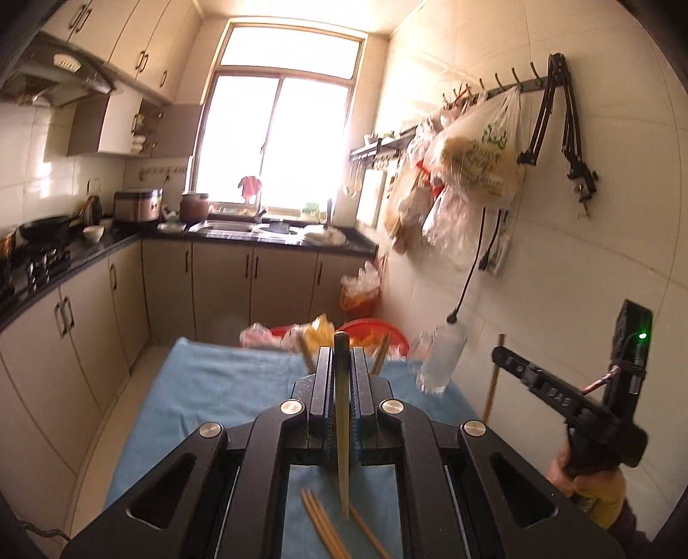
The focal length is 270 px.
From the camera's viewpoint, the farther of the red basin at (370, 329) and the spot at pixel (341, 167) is the spot at pixel (341, 167).
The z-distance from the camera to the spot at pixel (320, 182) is 195.9 cm.
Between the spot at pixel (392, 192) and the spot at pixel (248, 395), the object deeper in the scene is the spot at pixel (392, 192).
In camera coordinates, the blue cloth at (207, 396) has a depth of 43.6 cm.
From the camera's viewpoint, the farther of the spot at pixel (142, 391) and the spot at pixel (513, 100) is the spot at pixel (142, 391).
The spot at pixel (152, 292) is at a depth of 135.6 cm.
